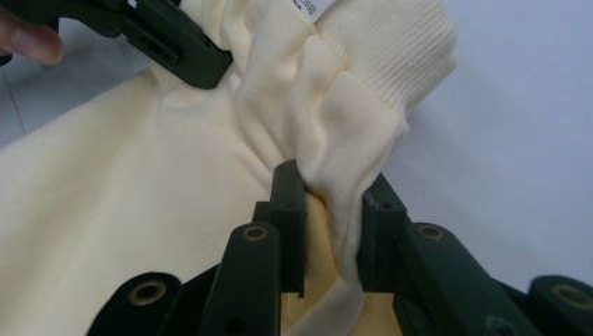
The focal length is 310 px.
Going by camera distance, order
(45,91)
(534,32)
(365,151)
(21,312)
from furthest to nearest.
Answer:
(45,91) → (534,32) → (21,312) → (365,151)

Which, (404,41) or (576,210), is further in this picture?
(576,210)

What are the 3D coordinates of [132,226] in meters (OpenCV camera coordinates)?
(-0.059, 0.021, 0.109)

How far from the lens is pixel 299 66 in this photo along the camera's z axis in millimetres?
87

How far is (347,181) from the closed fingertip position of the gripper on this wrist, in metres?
0.032

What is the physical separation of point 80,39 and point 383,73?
219mm

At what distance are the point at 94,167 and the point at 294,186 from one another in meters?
0.088

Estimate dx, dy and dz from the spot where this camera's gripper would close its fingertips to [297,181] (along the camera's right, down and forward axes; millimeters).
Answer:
(-8, -3, -26)

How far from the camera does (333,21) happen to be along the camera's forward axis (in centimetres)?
8.5

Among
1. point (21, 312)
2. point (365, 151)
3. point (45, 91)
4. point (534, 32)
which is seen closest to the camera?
point (365, 151)

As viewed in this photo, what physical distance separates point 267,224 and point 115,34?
0.349ft

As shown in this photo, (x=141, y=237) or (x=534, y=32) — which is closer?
(x=141, y=237)

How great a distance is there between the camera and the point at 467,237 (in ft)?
0.377

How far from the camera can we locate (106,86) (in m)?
0.182

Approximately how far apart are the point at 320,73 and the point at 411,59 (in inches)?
0.95

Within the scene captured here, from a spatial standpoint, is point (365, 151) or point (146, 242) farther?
point (146, 242)

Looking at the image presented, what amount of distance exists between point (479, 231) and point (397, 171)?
38mm

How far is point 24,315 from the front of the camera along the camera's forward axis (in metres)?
0.101

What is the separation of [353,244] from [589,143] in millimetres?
116

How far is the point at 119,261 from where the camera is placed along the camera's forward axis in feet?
0.334

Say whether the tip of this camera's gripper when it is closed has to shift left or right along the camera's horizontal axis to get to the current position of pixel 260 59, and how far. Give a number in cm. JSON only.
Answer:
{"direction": "left", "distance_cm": 1.9}

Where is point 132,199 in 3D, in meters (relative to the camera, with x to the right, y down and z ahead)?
(-0.062, 0.012, 0.115)

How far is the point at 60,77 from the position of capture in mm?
191

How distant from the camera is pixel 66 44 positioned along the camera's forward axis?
0.205 meters

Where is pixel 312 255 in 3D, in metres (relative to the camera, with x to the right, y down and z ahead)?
(0.005, 0.025, 0.086)

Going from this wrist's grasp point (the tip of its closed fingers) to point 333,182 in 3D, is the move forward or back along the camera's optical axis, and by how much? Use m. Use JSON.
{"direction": "back", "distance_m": 0.030}

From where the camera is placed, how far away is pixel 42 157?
4.52 inches
